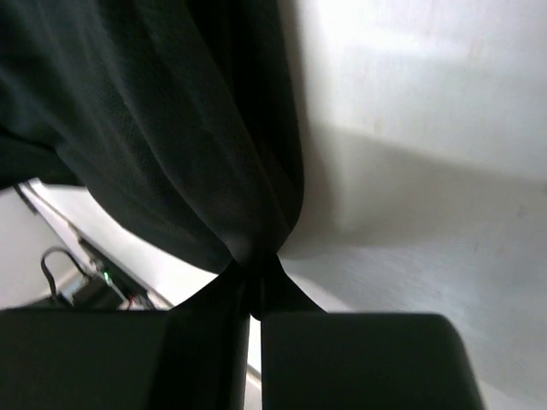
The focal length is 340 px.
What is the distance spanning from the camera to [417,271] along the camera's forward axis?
98 millimetres

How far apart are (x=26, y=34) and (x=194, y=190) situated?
11.2cm

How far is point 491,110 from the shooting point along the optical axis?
0.059m

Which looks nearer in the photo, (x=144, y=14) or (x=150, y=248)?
(x=144, y=14)

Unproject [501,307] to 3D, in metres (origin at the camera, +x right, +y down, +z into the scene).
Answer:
(0.059, 0.025, 0.086)

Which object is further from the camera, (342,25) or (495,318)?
(495,318)

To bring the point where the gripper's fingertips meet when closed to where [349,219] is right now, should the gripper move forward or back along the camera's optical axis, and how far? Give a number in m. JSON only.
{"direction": "back", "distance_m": 0.047}

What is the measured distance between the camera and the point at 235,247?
4.50 inches

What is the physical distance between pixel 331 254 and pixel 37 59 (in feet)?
0.514

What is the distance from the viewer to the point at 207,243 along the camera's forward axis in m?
0.146

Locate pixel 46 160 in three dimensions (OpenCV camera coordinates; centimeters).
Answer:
(-15.0, -3.3, 21.9)

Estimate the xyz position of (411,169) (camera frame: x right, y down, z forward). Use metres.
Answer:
(0.032, -0.009, 0.077)

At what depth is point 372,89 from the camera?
0.233 ft

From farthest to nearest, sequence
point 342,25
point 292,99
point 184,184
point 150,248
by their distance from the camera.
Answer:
point 150,248, point 184,184, point 292,99, point 342,25

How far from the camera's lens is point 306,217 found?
11.7cm

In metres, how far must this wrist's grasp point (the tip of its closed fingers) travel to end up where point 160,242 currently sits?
0.060

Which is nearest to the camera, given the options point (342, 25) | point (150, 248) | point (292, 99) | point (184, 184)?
point (342, 25)

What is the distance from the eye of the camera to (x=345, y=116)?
0.263 ft

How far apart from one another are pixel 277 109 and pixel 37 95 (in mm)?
133

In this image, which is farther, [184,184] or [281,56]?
[184,184]

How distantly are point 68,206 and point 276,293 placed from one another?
1.500 ft

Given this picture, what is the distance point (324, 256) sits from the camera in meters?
0.124

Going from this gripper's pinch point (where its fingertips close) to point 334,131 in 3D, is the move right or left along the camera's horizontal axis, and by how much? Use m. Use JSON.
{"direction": "right", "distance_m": 0.022}

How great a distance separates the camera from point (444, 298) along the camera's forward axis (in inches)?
3.85

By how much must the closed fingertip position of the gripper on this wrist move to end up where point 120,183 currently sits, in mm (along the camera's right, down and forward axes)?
(-66, -29, 7)

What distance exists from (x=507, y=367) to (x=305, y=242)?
0.073 m

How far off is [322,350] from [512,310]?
0.079 m
